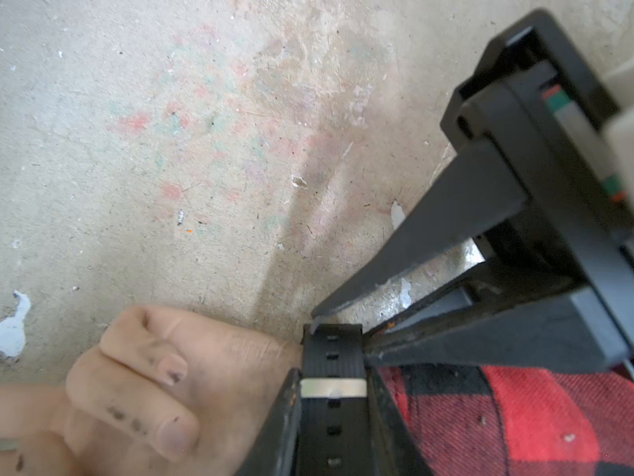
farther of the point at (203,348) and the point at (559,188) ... The point at (203,348)
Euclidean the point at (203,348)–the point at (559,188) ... 12.8 centimetres
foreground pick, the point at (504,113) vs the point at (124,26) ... The point at (504,113)
